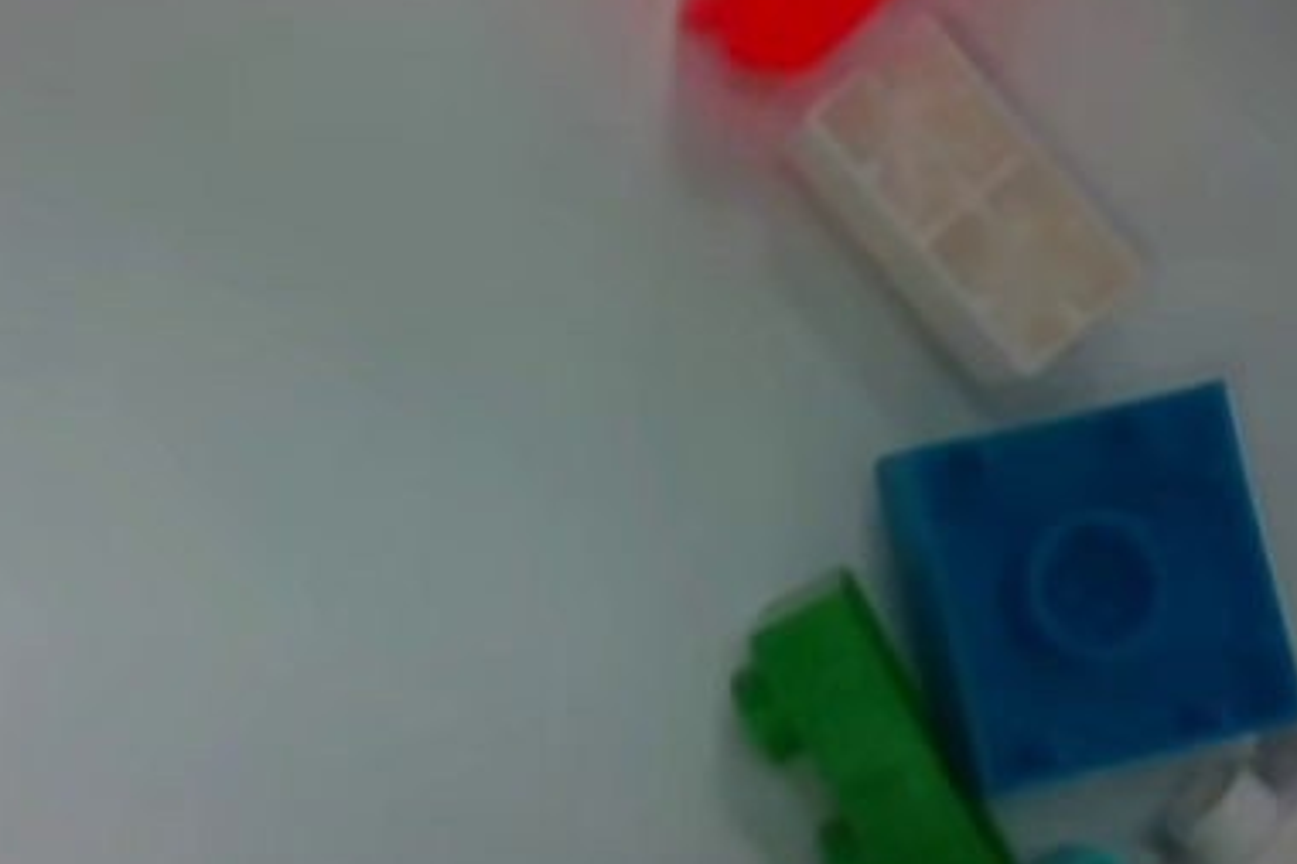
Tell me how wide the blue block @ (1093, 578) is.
Looks like 3.3 centimetres.

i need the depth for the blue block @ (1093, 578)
18.6 centimetres, roughly.

